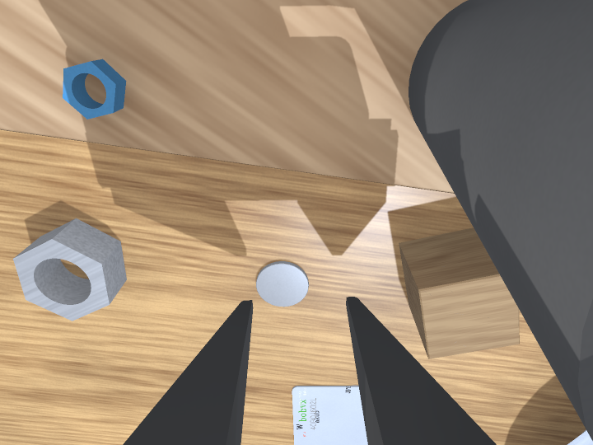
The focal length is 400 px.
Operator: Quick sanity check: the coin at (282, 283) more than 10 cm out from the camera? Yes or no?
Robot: Yes
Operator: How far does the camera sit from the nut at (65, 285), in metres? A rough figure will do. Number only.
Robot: 0.16
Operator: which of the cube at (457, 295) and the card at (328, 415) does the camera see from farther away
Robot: card
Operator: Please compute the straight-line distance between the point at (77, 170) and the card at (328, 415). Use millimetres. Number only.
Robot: 162
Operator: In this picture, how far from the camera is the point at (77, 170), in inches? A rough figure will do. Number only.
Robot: 6
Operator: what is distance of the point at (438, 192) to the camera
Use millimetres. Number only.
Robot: 148
